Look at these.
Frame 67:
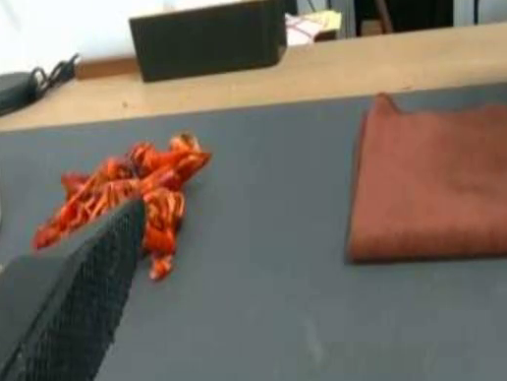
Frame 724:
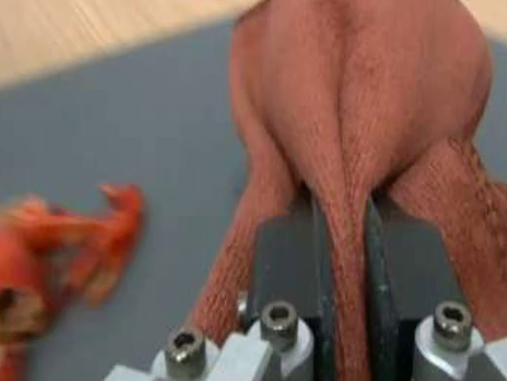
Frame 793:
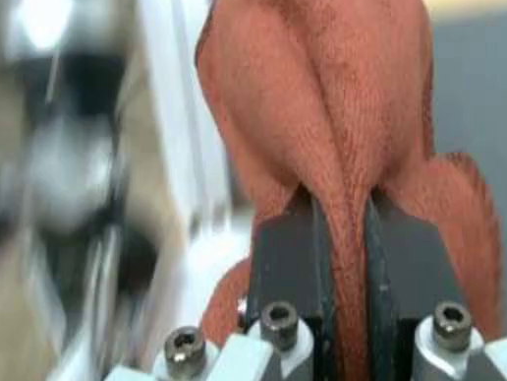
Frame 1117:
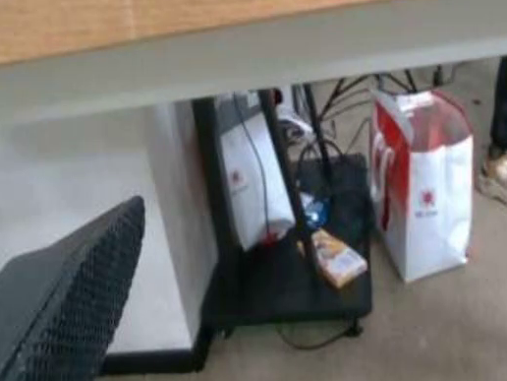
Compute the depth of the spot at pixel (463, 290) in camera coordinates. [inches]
45.7
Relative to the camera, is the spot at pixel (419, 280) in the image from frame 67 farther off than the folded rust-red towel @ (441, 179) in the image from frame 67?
No
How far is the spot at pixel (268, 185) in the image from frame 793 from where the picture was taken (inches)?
5.3
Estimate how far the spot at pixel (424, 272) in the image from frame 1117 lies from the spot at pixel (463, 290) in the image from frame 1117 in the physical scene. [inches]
4.2
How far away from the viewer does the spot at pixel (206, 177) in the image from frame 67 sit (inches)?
18.9
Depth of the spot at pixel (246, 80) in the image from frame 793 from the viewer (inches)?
5.6
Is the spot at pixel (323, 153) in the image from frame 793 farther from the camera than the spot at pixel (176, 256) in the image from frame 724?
No
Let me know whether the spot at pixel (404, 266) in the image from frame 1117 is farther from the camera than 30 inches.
Yes
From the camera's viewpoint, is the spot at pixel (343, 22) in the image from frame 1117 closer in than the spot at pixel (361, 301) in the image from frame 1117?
Yes
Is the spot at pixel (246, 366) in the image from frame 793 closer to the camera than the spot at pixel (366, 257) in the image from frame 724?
Yes
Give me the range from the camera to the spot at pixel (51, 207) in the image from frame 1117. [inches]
41.7
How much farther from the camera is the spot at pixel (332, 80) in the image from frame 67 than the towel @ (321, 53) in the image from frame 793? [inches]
20.2
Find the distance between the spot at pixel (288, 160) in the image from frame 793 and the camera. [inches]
5.0
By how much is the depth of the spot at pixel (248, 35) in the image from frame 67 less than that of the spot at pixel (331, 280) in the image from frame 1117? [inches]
15.8
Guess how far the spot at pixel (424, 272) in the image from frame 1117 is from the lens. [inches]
48.6
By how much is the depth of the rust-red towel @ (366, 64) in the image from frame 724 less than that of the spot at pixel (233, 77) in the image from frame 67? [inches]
24.1
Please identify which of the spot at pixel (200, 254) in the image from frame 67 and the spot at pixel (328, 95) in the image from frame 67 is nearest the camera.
spot at pixel (200, 254) in the image from frame 67
